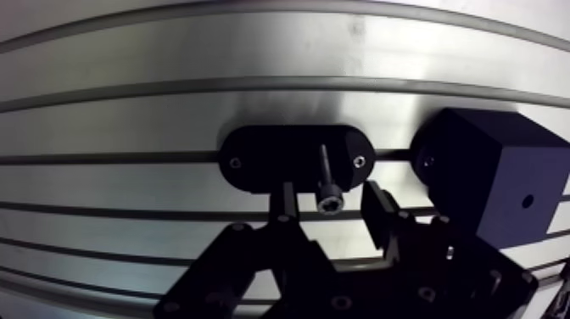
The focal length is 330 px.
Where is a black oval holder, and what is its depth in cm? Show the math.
Pixel: (254, 161)
Edge pixels: (217, 160), (375, 157)
Apparent span = √((375 - 217)² + (160 - 157)²) = 158 px
True span ≈ 10.5 cm
Depth = focal length × true span / apparent span = 330 × 10.5 / 158 = 21.9 cm
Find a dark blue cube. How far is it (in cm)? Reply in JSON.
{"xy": [496, 174], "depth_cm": 14.9}
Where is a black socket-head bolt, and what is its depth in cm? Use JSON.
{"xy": [329, 197], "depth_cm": 17.2}
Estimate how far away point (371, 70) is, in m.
0.20
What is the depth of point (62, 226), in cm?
25.5
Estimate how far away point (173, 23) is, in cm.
18.4
